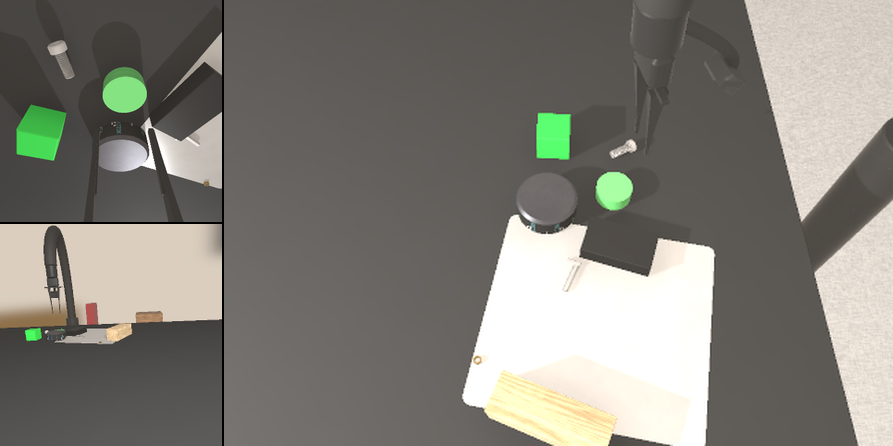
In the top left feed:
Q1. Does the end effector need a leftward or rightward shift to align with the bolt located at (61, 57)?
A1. Left.

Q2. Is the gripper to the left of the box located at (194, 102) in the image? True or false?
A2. True.

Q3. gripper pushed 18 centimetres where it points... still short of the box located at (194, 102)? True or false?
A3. False.

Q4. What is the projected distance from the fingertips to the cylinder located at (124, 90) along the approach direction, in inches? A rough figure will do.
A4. 3 inches.

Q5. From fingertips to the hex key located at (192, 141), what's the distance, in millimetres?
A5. 199 millimetres.

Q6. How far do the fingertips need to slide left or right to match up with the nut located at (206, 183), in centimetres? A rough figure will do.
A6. Right by 19 centimetres.

